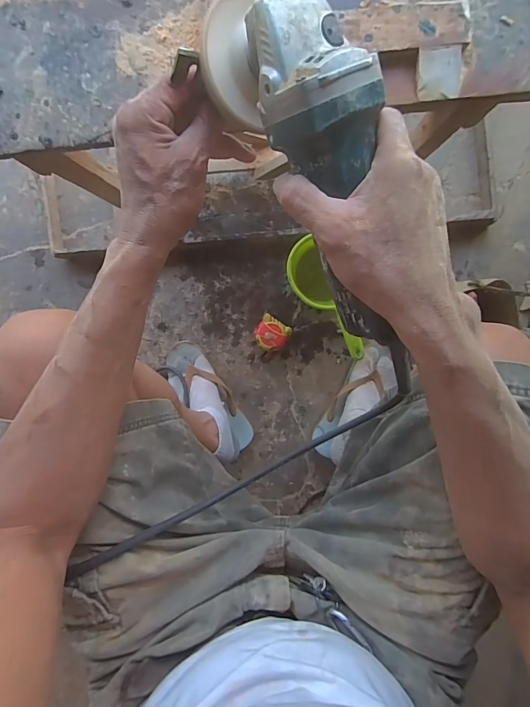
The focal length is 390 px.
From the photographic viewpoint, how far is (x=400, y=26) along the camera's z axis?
39.7cm

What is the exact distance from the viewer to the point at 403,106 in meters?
0.430

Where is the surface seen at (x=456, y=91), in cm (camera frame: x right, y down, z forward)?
(21.1, -28.9, 41.4)

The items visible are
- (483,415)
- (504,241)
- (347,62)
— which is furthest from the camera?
(504,241)

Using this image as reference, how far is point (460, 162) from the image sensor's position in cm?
82.7

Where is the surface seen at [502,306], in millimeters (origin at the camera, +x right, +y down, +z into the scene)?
(422, -85, 685)

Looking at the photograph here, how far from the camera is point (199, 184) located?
0.310 m

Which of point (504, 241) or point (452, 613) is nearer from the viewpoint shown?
point (452, 613)

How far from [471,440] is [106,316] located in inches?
11.72

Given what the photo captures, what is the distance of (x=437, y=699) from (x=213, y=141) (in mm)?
549

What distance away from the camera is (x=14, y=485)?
0.322 metres

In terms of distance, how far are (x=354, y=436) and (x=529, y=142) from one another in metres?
0.764

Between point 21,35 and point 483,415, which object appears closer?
point 483,415

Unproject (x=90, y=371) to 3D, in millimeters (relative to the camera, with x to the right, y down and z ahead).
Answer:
(-142, 14, 324)

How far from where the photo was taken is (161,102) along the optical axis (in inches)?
11.19

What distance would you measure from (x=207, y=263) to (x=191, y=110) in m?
0.571

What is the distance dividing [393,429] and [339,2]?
1.533 ft

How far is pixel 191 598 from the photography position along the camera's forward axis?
424 mm

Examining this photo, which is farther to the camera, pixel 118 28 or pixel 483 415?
pixel 118 28

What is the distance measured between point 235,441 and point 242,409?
0.099 metres

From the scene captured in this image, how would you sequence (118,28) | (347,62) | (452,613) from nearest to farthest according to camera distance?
(347,62)
(452,613)
(118,28)

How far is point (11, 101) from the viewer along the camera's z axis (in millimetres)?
453

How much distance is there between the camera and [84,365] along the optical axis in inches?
12.65
